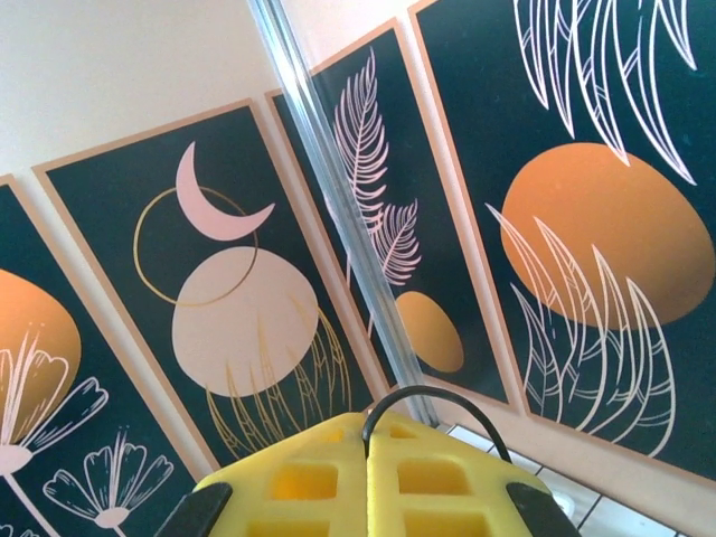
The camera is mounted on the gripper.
The estimated depth of the spot at pixel (518, 189) from the camera is 53cm.
The estimated depth of the spot at pixel (451, 305) from the camera is 74cm.
Between the spot at pixel (594, 471) and the spot at pixel (453, 461), the nearer to the camera turns out to be the spot at pixel (453, 461).
Of the spot at pixel (499, 387) and the spot at pixel (375, 73), the one sitting further away is the spot at pixel (499, 387).
From the viewpoint of this photo, the spot at pixel (175, 370) is 68cm away.
